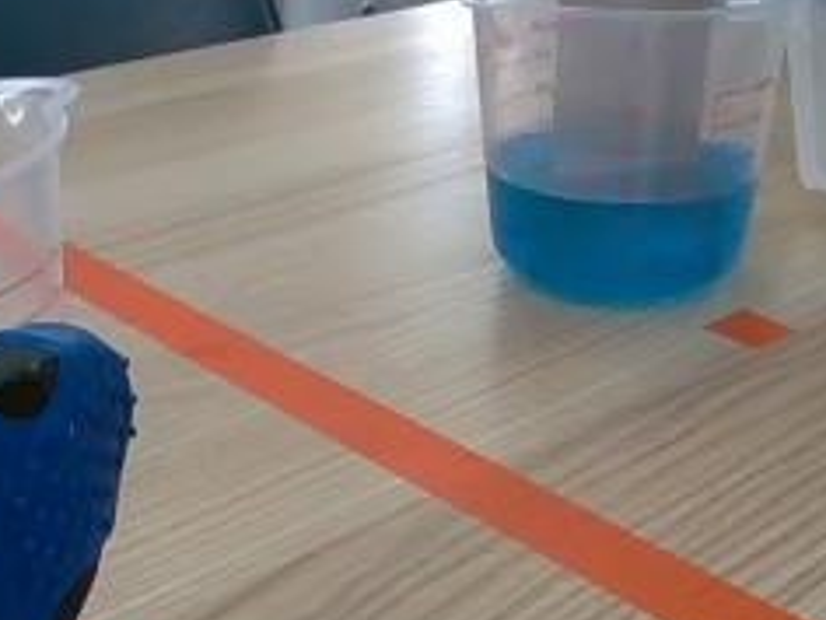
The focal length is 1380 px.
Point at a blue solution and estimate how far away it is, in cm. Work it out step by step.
Position in the image: (656, 246)
Opposite edges: (493, 212), (748, 228)
Size in the image = sqrt((748 - 493)**2 + (228 - 212)**2) = 256 px
True size ~ 7.4 cm
Depth = focal length * true size / size in the image = 1380 * 7.4 / 256 = 39.9 cm
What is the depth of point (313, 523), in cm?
29.4
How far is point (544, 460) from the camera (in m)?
0.318
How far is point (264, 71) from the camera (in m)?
0.643
